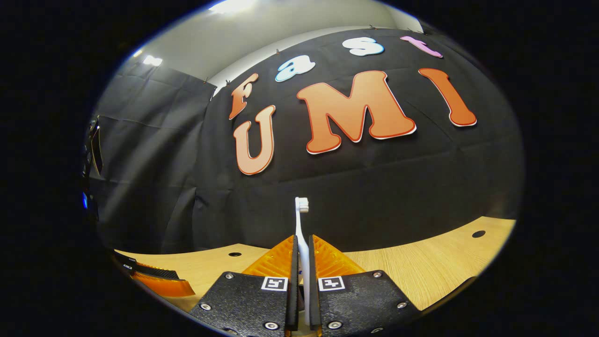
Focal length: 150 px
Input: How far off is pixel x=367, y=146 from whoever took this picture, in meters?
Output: 0.403
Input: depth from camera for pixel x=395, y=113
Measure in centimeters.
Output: 35.5
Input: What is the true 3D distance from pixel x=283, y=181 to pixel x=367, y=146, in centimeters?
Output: 31.7
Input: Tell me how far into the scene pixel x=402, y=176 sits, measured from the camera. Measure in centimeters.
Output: 35.0
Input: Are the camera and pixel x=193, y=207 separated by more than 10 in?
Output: Yes
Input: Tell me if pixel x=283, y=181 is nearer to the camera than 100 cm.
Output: Yes
